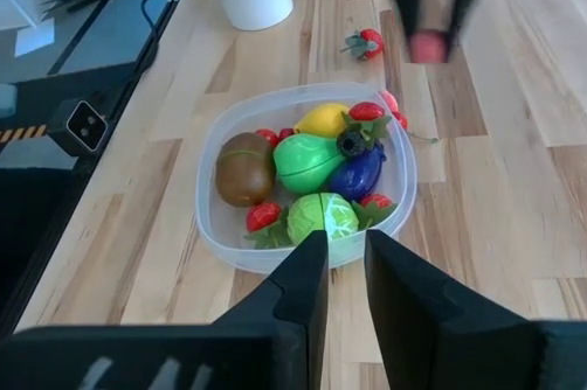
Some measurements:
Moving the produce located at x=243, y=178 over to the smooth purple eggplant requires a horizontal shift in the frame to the right.
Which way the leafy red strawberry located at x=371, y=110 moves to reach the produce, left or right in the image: left.
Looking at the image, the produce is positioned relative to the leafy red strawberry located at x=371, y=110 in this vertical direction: down.
